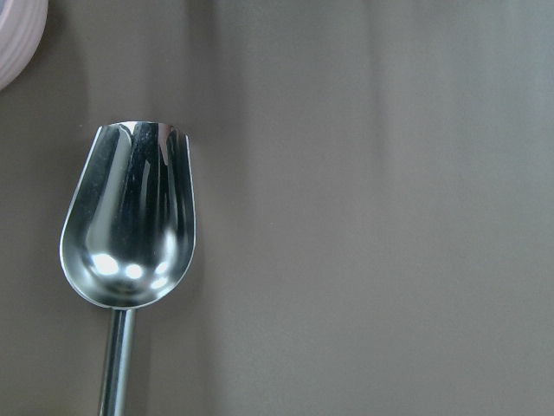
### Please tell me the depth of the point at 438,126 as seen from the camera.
33.8 centimeters.

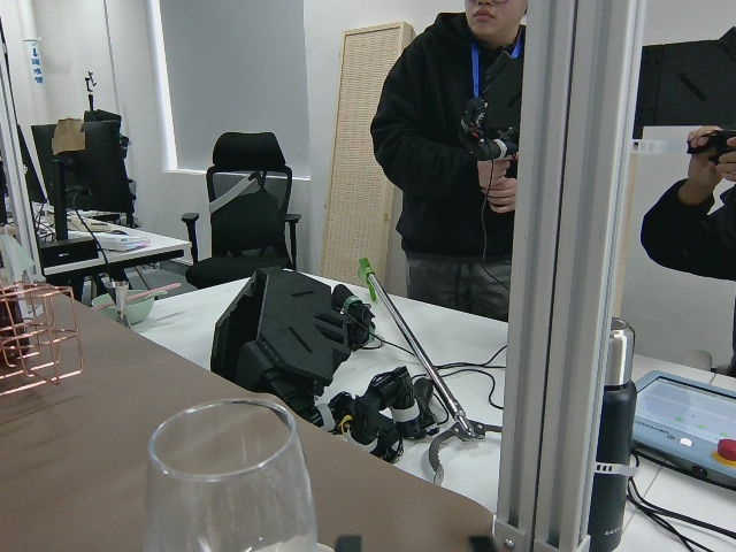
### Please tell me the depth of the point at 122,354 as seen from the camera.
81.1 centimeters.

